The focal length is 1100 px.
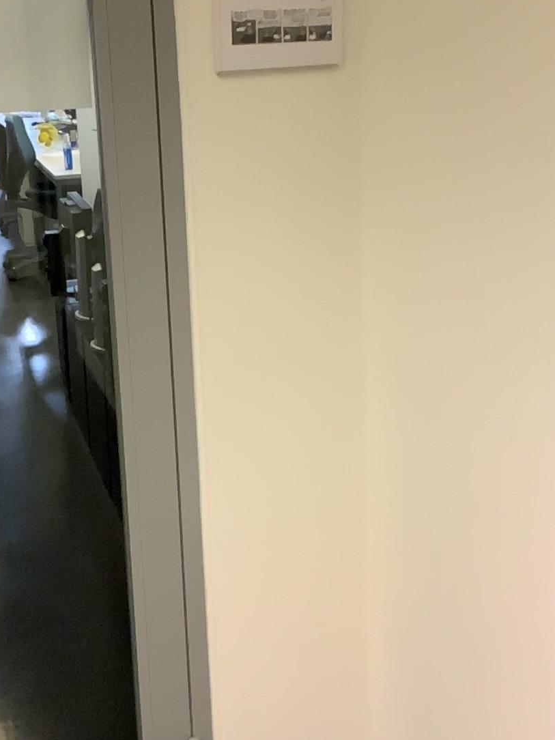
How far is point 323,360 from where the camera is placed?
192 cm

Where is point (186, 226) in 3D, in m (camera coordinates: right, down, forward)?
(-0.15, -0.23, 1.78)

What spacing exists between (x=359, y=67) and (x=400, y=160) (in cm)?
19

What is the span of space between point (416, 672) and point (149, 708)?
482 mm

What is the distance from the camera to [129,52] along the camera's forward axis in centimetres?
169

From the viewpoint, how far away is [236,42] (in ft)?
5.62

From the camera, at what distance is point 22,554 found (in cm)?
334

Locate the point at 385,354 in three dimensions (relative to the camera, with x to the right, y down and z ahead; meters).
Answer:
(0.18, -0.03, 1.90)

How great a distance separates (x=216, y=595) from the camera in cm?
201

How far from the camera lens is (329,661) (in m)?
2.10

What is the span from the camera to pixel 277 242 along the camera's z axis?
183 cm

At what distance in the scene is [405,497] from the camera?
74.9 inches

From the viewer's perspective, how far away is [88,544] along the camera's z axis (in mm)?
3449

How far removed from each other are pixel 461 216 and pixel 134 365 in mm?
616

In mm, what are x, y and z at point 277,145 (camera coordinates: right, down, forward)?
(1, -369, 1784)
